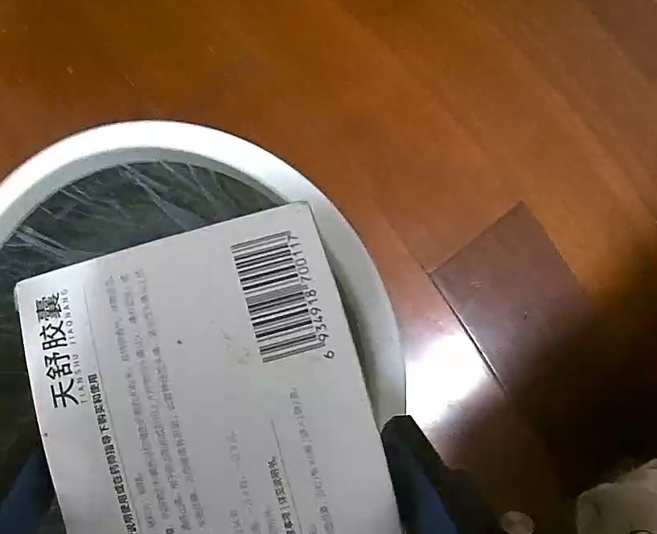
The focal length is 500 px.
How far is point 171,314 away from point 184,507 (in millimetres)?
38

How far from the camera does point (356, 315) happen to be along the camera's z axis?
0.621 feet

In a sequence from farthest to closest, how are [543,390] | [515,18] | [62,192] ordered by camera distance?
[515,18] → [543,390] → [62,192]

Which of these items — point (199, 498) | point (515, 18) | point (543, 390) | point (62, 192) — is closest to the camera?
point (199, 498)

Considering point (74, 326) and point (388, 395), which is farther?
point (388, 395)

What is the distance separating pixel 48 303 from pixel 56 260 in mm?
194

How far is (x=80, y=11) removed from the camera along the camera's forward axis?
534 millimetres

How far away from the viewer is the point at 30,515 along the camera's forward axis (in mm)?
73

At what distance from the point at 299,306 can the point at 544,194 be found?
420mm

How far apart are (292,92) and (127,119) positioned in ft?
0.612

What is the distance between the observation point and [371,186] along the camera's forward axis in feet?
1.529

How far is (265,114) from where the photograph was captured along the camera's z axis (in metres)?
0.487

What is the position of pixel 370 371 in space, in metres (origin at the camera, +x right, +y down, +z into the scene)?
(0.016, 0.039, 0.185)

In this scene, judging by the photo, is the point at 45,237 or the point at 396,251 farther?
the point at 396,251

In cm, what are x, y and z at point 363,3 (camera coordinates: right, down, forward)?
(5.0, -28.6, 49.2)

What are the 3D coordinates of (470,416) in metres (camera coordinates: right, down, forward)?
(0.134, 0.133, 0.431)

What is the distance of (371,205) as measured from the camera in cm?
46.4

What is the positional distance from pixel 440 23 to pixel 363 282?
1.345ft

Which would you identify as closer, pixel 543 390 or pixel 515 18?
pixel 543 390

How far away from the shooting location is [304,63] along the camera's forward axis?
489mm

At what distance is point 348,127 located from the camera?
0.476 metres

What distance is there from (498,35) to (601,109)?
5.23 inches

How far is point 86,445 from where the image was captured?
0.272 ft
